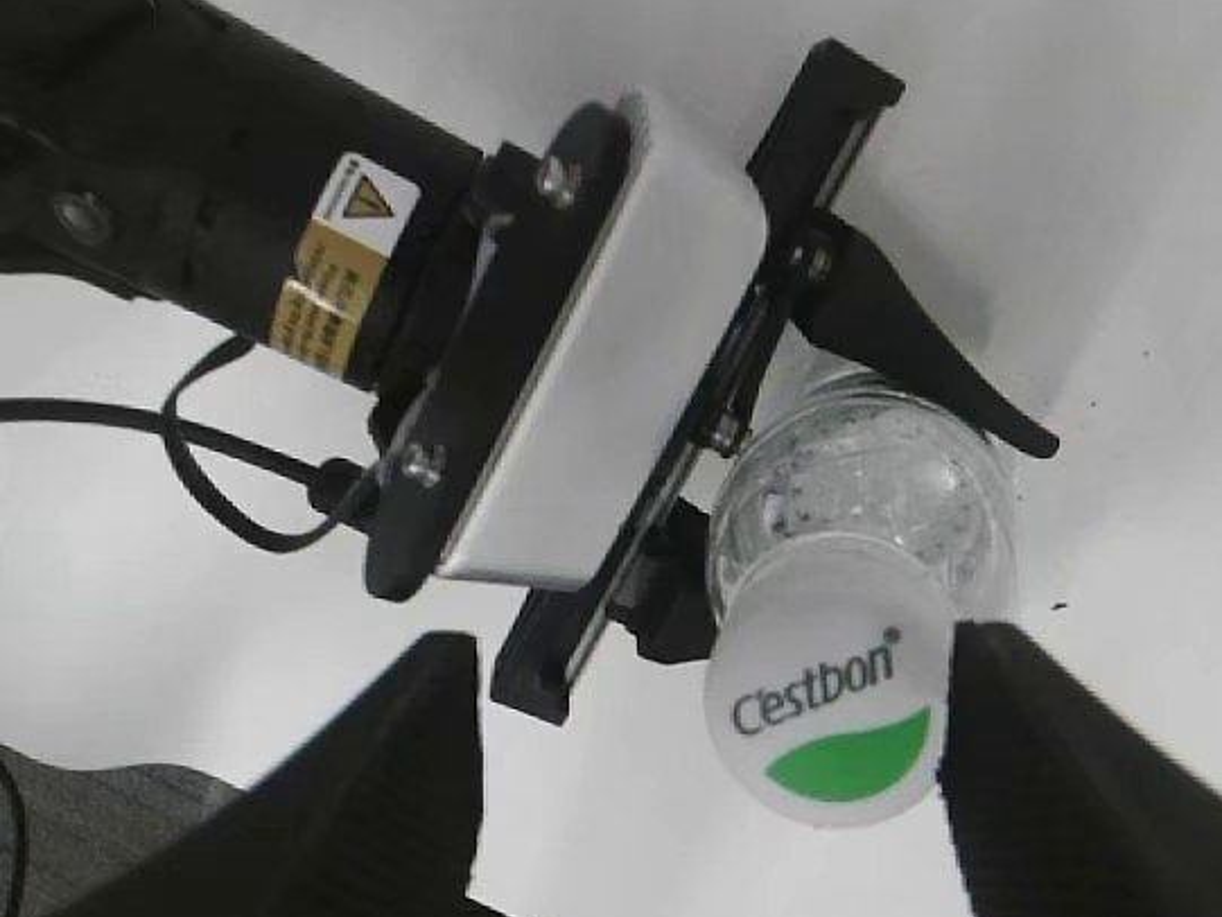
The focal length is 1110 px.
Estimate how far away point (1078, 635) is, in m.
0.317
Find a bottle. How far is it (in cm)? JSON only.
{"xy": [825, 613], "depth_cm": 12.6}
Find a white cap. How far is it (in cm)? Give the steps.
Position in the image: (825, 699)
Edge pixels: (817, 825), (838, 534)
Apparent size = √((838 - 817)² + (825 - 534)²) = 292 px
Physical size ≈ 3.5 cm
Depth = focal length × physical size / apparent size = 1110 × 3.5 / 292 = 13.3 cm
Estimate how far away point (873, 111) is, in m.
0.224
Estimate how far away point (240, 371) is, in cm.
33.0
